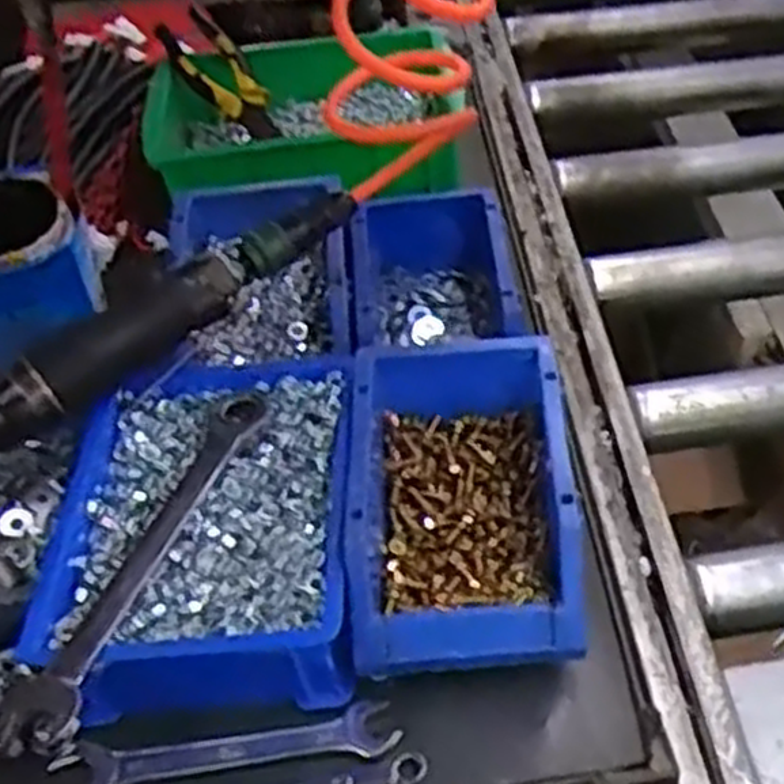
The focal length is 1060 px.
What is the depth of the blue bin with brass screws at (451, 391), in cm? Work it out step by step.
Endpoints: (465, 342), (465, 669)
Actual size ≈ 17.6 cm
Size in the image = 669 - 342 = 327 px
Distance from the camera = focal length · actual size / size in the image = 1060 · 17.6 / 327 = 57.1 cm
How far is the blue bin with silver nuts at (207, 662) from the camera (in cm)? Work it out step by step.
Endpoints: (191, 366), (191, 708)
Actual size ≈ 18.1 cm
Size in the image = 708 - 366 = 342 px
Distance from the camera = focal length · actual size / size in the image = 1060 · 18.1 / 342 = 56.1 cm
